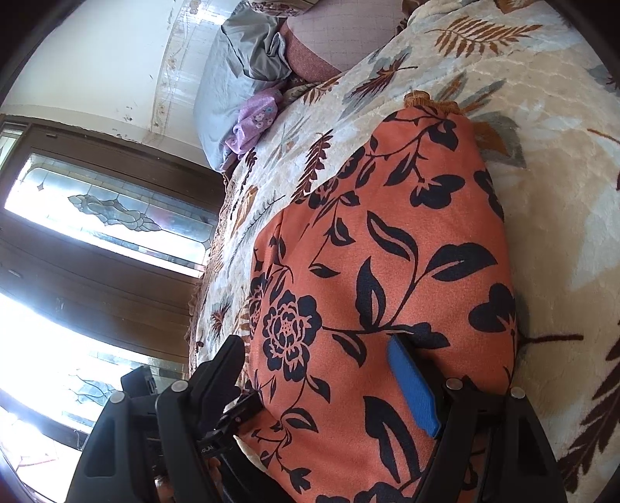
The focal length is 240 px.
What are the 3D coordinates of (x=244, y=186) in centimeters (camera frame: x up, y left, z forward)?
(25.1, 20.4, 64.0)

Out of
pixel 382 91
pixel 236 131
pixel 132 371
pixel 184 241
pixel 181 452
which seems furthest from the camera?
pixel 184 241

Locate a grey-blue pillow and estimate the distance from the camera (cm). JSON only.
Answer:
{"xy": [240, 77], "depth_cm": 45.7}

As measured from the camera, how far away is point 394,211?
11.7 centimetres

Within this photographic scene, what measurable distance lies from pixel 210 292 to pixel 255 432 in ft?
1.652

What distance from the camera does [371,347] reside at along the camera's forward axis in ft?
0.363

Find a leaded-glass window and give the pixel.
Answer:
(97, 209)

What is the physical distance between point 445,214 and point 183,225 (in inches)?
47.83

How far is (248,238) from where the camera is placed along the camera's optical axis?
46.0 centimetres

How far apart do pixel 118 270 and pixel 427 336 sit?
3.847ft

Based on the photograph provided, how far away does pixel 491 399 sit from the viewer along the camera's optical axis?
0.187ft

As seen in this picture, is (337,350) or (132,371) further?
(132,371)

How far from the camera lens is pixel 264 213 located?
17.13 inches

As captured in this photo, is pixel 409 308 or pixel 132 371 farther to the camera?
pixel 132 371

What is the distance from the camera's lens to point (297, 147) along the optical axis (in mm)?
400

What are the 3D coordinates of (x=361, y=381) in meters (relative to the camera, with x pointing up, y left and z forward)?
(-0.055, -0.024, 0.109)

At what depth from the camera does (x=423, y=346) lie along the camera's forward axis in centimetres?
9.0

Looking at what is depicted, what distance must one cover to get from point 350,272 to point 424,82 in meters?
0.242

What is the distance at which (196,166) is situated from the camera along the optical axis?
109.0cm
